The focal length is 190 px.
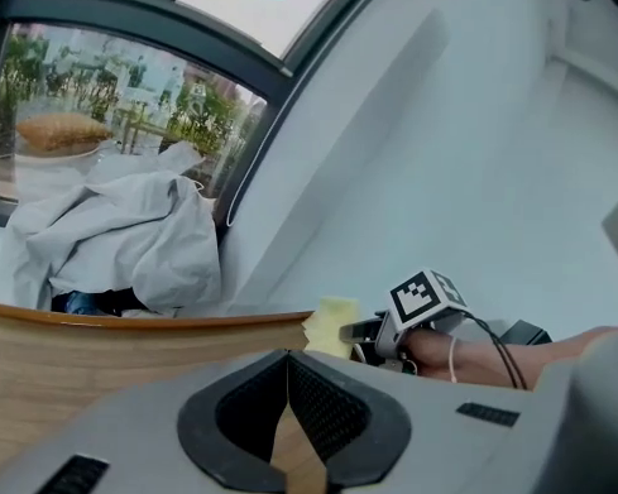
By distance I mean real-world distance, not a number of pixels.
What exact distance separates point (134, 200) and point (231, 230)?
0.964 feet

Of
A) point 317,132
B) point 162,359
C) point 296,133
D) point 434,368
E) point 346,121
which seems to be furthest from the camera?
point 296,133

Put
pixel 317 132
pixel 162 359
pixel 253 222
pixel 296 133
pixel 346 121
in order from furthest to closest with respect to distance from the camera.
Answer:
pixel 253 222 → pixel 296 133 → pixel 317 132 → pixel 346 121 → pixel 162 359

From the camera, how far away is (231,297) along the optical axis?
49.7 centimetres

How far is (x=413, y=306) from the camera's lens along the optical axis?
0.210 meters

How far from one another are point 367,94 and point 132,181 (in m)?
0.591

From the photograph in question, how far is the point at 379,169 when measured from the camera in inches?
17.11

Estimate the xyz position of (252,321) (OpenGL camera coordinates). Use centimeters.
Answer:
(-8.6, -11.5, -27.1)

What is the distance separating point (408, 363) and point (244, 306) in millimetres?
459

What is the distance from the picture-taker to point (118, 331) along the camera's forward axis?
141 millimetres

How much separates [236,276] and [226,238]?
15.9 centimetres

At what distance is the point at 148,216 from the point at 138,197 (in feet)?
0.245

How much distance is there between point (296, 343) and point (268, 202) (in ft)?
1.052

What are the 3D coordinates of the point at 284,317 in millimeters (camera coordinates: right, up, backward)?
(-41, -125, -321)

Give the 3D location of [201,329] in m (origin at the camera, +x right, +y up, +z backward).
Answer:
(-0.143, -0.111, -0.218)

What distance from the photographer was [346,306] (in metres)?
0.341

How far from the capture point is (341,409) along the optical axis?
6.1 cm

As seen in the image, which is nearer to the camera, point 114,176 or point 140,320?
point 140,320

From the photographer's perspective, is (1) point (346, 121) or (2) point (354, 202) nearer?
(1) point (346, 121)

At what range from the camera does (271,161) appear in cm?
47.6

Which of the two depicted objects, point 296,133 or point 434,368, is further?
point 296,133

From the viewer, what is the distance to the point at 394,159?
1.358 feet

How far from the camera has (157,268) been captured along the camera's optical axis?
0.963 ft
